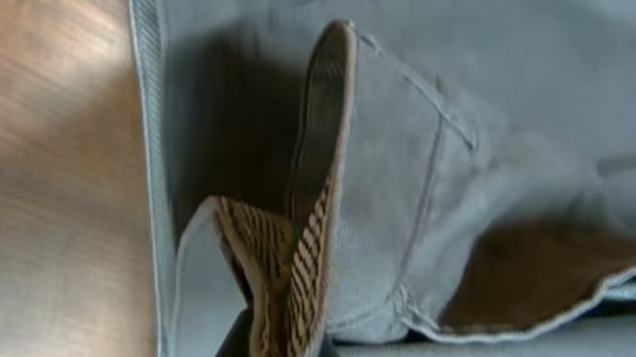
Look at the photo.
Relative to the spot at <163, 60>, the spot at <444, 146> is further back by 5 centimetres.
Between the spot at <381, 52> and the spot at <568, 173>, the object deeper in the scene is the spot at <568, 173>.
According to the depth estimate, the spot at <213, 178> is 22 centimetres from the camera.
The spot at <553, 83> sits 30 centimetres from the camera.
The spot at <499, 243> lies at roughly 28 centimetres from the camera.
